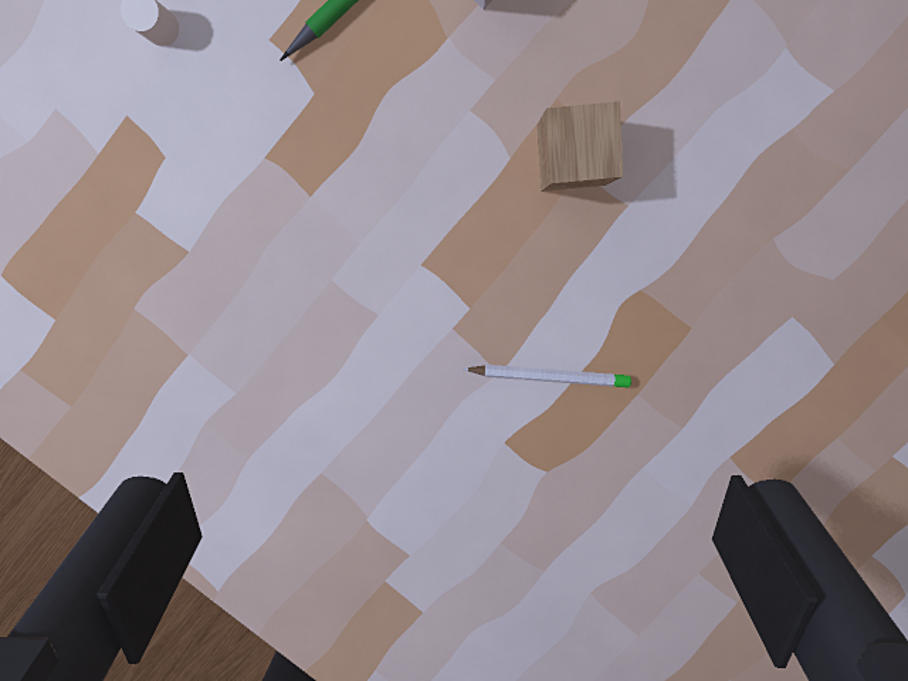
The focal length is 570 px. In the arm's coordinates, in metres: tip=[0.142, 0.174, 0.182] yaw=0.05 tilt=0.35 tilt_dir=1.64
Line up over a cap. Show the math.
Cap: pixel (151, 20)
Spot straight below the gripper: (459, 344)
Offset right in the picture: about -0.156 m
Offset up in the picture: about 0.169 m
Picture right, in the arm's axes = (cos(yaw), sin(yaw)) = (cos(0.05), sin(0.05)) = (0.999, 0.050)
Picture up, in the arm's axes = (-sin(yaw), cos(yaw)) = (-0.050, 0.999)
Move = offset right * picture right + offset up * picture up = -0.156 * (0.999, 0.050) + 0.169 * (-0.050, 0.999) = (-0.164, 0.161) m
Goal = tip + move = (0.142, 0.174) + (-0.164, 0.161) = (-0.022, 0.335) m
Length of the move = sqrt((-0.164)^2 + 0.161^2) = 0.230 m
Already lined up (within 0.02 m)? 0.230 >= 0.02, so no
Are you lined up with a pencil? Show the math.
Pencil: pixel (552, 375)
Spot straight below the gripper: (459, 344)
Offset right in the picture: about 0.053 m
Offset up in the picture: about -0.017 m
Picture right, in the arm's axes = (cos(yaw), sin(yaw)) = (cos(0.05), sin(0.05)) = (0.999, 0.050)
Picture up, in the arm's axes = (-sin(yaw), cos(yaw)) = (-0.050, 0.999)
Move = offset right * picture right + offset up * picture up = 0.053 * (0.999, 0.050) + (-0.017) * (-0.050, 0.999) = (0.054, -0.014) m
Goal = tip + move = (0.142, 0.174) + (0.054, -0.014) = (0.196, 0.160) m
Length of the move = sqrt(0.054^2 + (-0.014)^2) = 0.056 m
Lined up (within 0.02 m)? 0.056 >= 0.02, so no
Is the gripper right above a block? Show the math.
Block: pixel (579, 146)
Spot straight below the gripper: (459, 344)
Offset right in the picture: about 0.058 m
Offset up in the picture: about 0.104 m
Picture right, in the arm's axes = (cos(yaw), sin(yaw)) = (cos(0.05), sin(0.05)) = (0.999, 0.050)
Picture up, in the arm's axes = (-sin(yaw), cos(yaw)) = (-0.050, 0.999)
Move = offset right * picture right + offset up * picture up = 0.058 * (0.999, 0.050) + 0.104 * (-0.050, 0.999) = (0.053, 0.107) m
Goal = tip + move = (0.142, 0.174) + (0.053, 0.107) = (0.195, 0.281) m
Length of the move = sqrt(0.053^2 + 0.107^2) = 0.119 m
Lined up (within 0.02 m)? 0.119 >= 0.02, so no
